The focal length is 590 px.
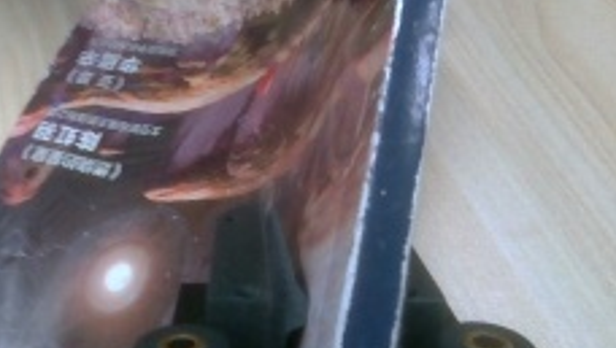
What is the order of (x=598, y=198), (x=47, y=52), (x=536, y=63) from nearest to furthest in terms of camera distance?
(x=598, y=198), (x=536, y=63), (x=47, y=52)

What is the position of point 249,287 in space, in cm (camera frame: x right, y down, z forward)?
(-0.8, 1.6, 7.9)

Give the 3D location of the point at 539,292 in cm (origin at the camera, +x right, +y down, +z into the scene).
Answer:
(5.7, 3.0, 15.0)

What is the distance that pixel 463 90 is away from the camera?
0.184m

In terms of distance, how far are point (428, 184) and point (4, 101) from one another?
6.27 inches

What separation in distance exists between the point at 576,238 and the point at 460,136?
4.2 centimetres

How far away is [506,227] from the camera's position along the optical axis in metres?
0.159

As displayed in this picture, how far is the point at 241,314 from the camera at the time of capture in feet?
0.250

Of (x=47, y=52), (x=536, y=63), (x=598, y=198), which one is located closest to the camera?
(x=598, y=198)

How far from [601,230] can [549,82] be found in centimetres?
4.8

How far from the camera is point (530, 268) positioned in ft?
0.502

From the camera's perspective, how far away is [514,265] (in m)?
0.154

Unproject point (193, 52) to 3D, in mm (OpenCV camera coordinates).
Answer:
(-41, -42, 206)

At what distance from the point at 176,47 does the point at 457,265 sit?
0.400ft

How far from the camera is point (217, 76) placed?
0.648 feet

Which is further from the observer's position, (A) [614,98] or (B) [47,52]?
(B) [47,52]

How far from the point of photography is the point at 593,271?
0.495ft

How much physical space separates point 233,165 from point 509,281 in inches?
3.25

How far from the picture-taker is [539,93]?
0.180 meters

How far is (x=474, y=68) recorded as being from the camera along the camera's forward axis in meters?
0.187

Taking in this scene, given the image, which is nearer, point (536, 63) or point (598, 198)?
point (598, 198)
